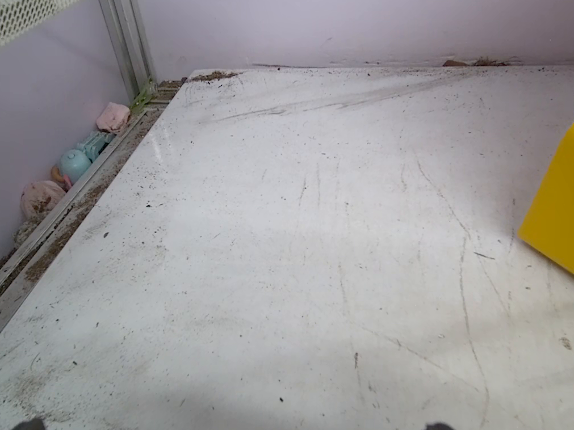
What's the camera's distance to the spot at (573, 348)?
It's roughly 195 mm from the lens.
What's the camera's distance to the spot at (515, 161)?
It's roughly 293 mm from the lens.
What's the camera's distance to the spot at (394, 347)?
It's roughly 196 mm from the lens.
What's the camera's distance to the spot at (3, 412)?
It's roughly 174 mm from the lens.
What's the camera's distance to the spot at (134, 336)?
It's roughly 203 mm from the lens.
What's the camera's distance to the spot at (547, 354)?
It's roughly 192 mm from the lens.
